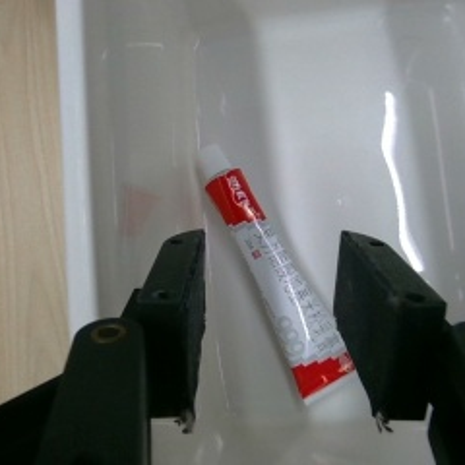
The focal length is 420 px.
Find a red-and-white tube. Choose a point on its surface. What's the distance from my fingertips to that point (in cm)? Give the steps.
Where the fingertips would meet: at (263, 256), depth ≈ 11.2 cm
Red-and-white tube: at (272, 272), depth ≈ 20.4 cm
Forward = object depth - fingertip depth = 20.4 - 11.2 = 9.2 cm
Right of the fingertips ≈ 1.2 cm
Down from the fingertips ≈ 1.3 cm
Straight-line distance = √(forward² + right² + down²) = √(9.2² + 1.2² + 1.3²) = 9.4 cm
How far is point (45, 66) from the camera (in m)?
0.251
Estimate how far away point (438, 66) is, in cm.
22.7
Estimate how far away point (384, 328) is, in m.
0.076
